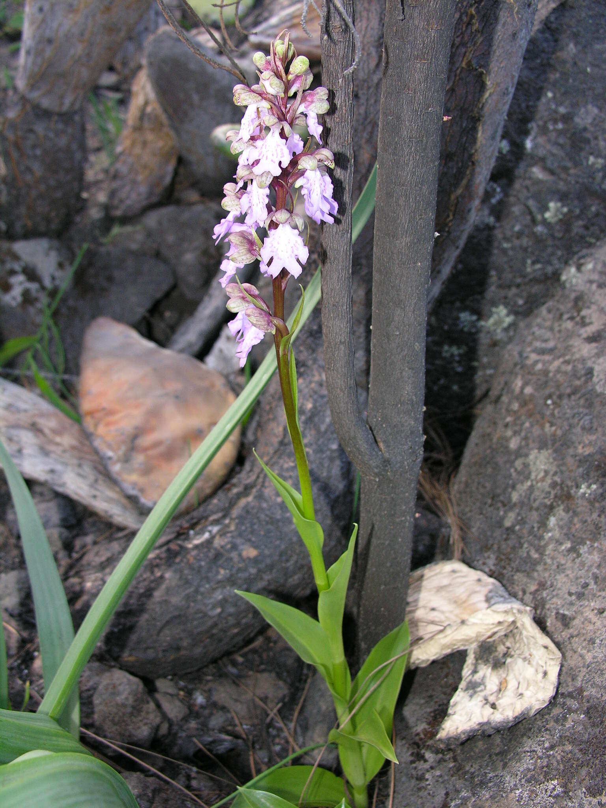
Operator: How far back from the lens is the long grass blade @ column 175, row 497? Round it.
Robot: That's 40 centimetres.
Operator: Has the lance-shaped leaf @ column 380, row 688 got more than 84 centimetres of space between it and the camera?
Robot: no
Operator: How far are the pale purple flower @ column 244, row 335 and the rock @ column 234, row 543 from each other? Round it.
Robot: Looks like 23 centimetres.
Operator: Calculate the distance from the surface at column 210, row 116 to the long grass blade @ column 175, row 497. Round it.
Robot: Straight line: 52 centimetres.
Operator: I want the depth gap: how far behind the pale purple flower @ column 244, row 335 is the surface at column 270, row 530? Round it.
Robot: My estimate is 19 centimetres.
